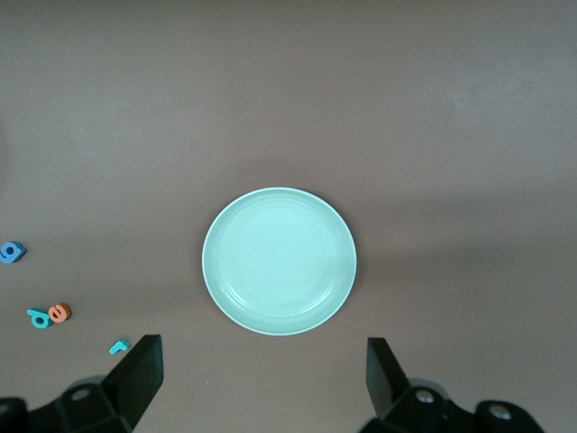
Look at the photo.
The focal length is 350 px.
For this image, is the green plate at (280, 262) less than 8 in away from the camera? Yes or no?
No
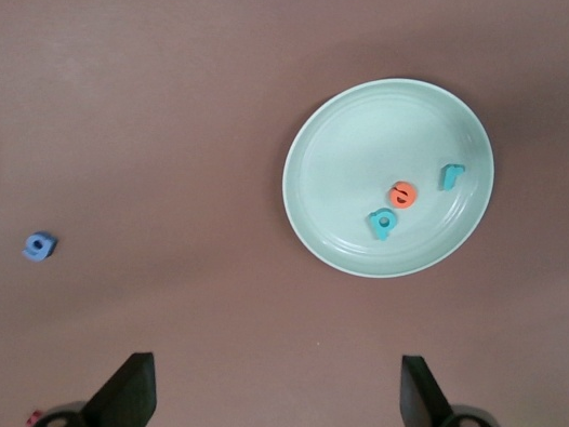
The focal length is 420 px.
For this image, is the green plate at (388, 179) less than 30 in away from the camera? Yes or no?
Yes
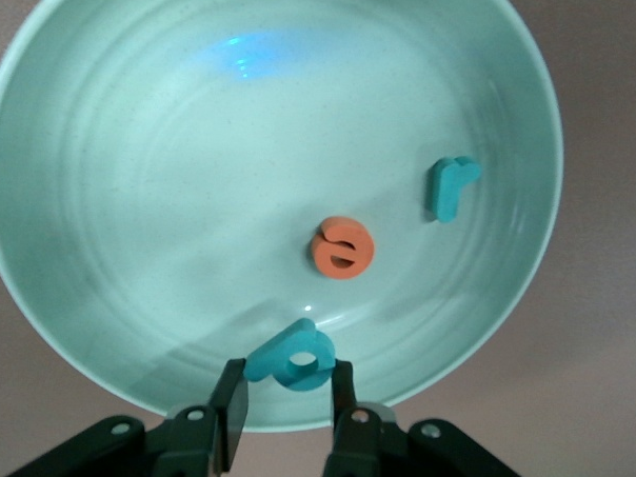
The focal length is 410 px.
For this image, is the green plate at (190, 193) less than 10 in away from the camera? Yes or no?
Yes
